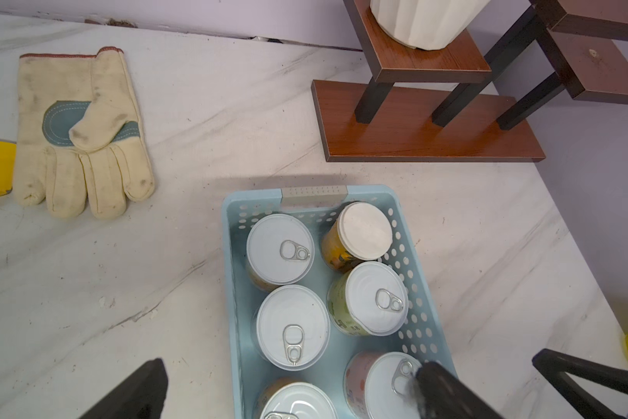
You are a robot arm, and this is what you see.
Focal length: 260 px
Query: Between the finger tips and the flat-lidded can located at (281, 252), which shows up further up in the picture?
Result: In the picture, the flat-lidded can located at (281, 252) appears further up.
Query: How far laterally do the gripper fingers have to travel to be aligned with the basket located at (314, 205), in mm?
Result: About 24 millimetres right, I think.
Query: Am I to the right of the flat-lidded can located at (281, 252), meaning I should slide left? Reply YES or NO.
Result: YES
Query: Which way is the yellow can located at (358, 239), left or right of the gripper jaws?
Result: Right, I think.
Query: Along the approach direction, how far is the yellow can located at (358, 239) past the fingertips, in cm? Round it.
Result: Roughly 19 centimetres ahead of the tips.
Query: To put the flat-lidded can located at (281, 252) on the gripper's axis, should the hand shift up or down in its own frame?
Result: Go down.
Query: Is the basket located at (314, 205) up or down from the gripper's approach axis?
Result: It's down.
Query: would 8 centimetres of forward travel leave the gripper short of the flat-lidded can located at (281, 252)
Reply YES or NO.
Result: YES
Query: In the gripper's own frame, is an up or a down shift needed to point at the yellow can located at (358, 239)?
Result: Move down.
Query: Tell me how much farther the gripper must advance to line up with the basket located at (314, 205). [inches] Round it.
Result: 9 inches or so.
